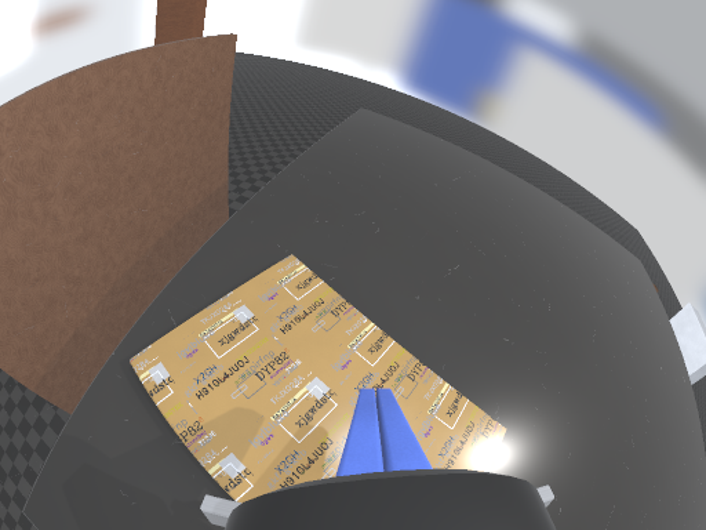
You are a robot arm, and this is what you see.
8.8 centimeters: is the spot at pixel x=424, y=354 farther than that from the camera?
Yes
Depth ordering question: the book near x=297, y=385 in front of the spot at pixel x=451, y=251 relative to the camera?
Yes
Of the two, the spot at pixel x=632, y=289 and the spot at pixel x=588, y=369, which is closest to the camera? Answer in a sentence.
In this photo, of the spot at pixel x=632, y=289 and the spot at pixel x=588, y=369, the one closer to the camera is the spot at pixel x=588, y=369.
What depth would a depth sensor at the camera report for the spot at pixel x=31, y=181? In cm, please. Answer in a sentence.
The camera's distance to the spot at pixel x=31, y=181 comes out to 23.5 centimeters.
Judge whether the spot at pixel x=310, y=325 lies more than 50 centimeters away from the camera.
No
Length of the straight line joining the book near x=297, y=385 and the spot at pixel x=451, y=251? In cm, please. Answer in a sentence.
In the real scene, the book near x=297, y=385 and the spot at pixel x=451, y=251 are separated by 22.4 centimeters, point to point.
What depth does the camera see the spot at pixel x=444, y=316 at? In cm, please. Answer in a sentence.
Along the camera's viewing axis, the spot at pixel x=444, y=316 is 24.9 centimeters out.
